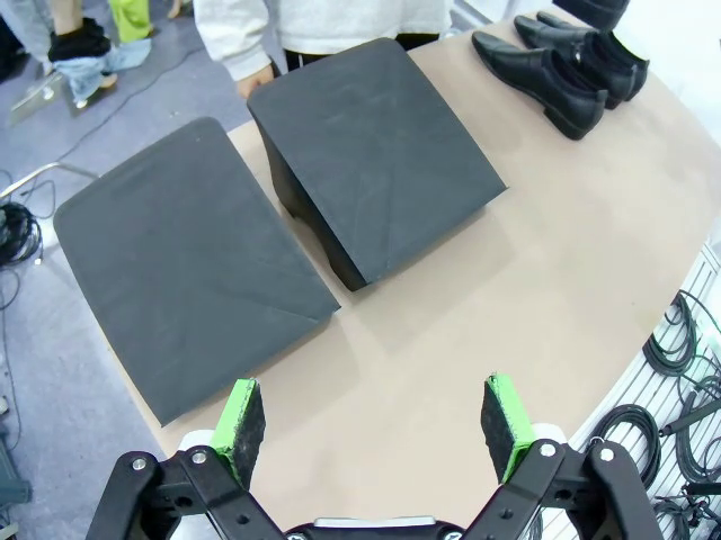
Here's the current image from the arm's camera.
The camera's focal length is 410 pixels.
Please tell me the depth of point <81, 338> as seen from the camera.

approximately 115.2 centimeters

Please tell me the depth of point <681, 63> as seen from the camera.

approximately 67.9 centimeters

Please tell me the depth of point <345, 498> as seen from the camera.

approximately 38.4 centimeters

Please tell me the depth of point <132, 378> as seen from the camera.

approximately 32.9 centimeters

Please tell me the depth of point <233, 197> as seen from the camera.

approximately 38.1 centimeters

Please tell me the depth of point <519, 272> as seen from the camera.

approximately 48.9 centimeters

